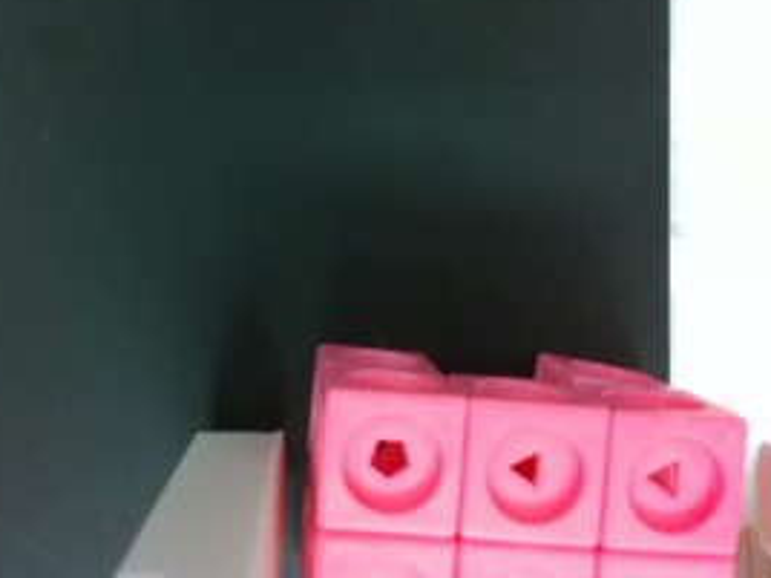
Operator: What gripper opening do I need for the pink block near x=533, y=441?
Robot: 1.8 centimetres
